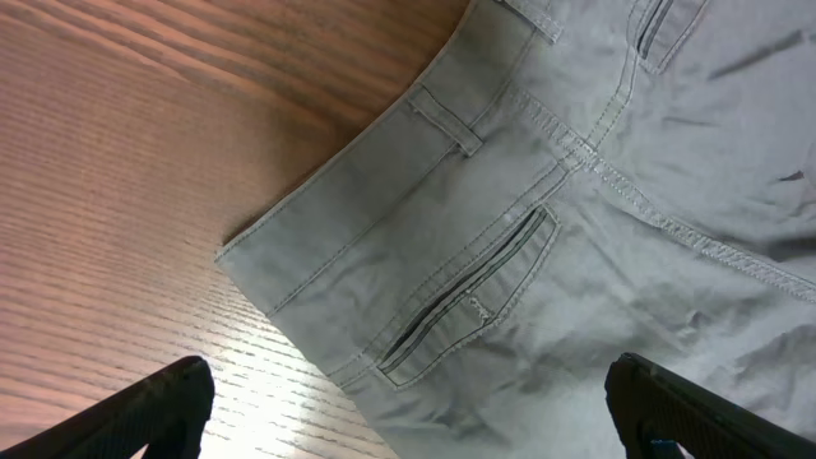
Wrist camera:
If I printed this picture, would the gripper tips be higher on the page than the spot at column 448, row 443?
yes
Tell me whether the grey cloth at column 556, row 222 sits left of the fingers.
no
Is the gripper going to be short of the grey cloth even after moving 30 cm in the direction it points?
no
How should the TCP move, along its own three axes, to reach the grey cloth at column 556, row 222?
right 8.9 cm, then down 3.4 cm, then forward 15.8 cm
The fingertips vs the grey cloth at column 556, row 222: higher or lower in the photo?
lower
